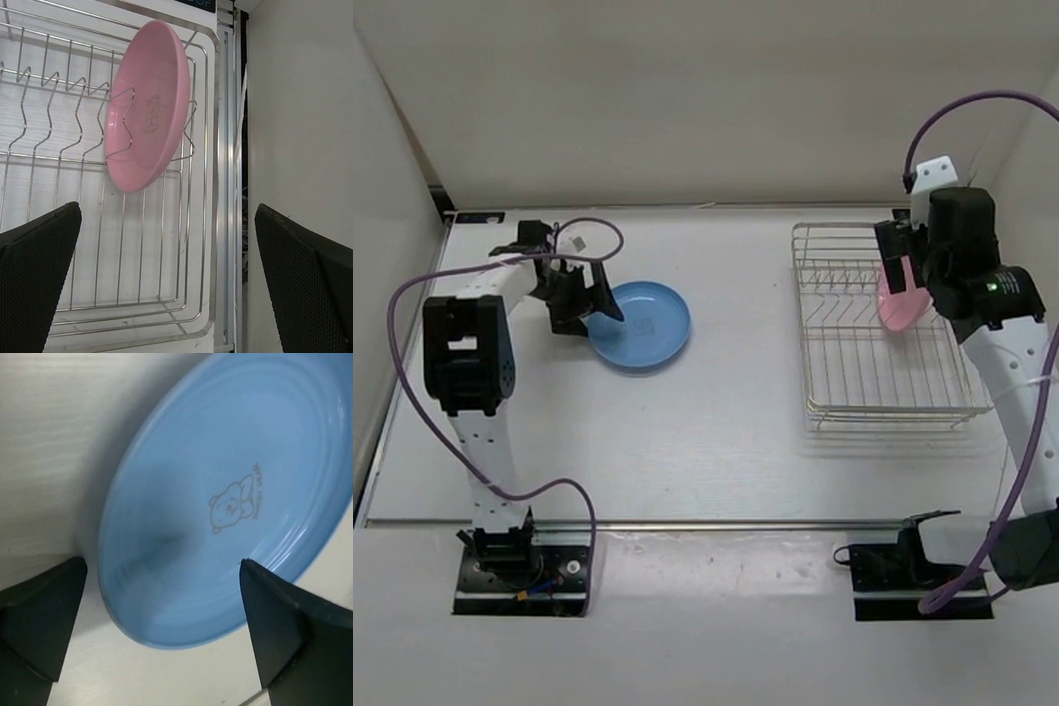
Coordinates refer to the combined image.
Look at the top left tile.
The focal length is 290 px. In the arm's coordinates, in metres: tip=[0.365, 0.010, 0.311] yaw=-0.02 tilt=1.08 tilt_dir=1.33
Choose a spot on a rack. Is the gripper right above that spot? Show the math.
Rack: pixel (15, 153)
Going straight down, the gripper lands at: (95, 217)
Offset right in the image ≈ -0.108 m
Offset up in the image ≈ 0.081 m
Image right, in the arm's axes = (cos(yaw), sin(yaw)) = (cos(-0.02), sin(-0.02)) = (1.000, -0.020)
Image up, in the arm's axes = (-sin(yaw), cos(yaw)) = (0.020, 1.000)
Move = offset right · image right + offset up · image up = -0.108 · (1.000, -0.020) + 0.081 · (0.020, 1.000) = (-0.106, 0.083) m
Goal = tip + move = (0.365, 0.010) + (-0.106, 0.083) = (0.259, 0.093) m
Length of the move = √((-0.106)² + 0.083²) = 0.135 m
Lined up (within 0.02 m)? 0.135 ≥ 0.02, so no
